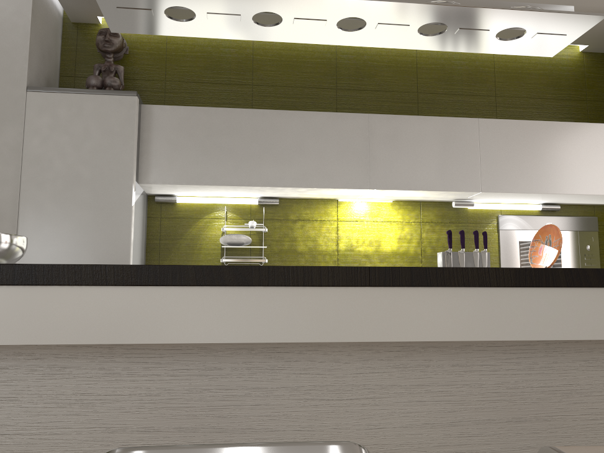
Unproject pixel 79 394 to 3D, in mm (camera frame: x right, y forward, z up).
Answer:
(-614, 1523, -464)

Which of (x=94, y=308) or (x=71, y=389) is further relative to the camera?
(x=71, y=389)

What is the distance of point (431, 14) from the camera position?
1830 millimetres

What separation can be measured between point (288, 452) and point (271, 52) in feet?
9.81

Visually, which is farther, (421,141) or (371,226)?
(371,226)

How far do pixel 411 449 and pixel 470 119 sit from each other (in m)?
2.08

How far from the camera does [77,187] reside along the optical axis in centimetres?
271

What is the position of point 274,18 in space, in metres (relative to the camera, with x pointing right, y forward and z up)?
(-0.16, 3.22, 1.22)

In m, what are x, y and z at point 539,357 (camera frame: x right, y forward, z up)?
(0.73, 1.70, -0.40)

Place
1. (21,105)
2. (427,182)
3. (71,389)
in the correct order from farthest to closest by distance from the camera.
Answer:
(427,182)
(21,105)
(71,389)

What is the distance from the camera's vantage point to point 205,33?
1.96 metres

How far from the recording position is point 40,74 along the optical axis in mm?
2925

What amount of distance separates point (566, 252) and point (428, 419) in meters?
2.27

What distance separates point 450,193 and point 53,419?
2356 millimetres

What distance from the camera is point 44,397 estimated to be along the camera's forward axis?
4.96 feet

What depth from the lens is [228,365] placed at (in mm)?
1581

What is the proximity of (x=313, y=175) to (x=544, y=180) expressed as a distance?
4.37 feet

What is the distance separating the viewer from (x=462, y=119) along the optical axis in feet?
10.3

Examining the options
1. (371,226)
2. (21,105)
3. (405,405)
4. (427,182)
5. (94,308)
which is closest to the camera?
(94,308)

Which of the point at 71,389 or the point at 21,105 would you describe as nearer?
the point at 71,389

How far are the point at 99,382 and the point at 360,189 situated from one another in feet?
6.06

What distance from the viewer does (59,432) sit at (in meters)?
1.50

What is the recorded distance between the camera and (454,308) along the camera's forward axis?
1470 mm
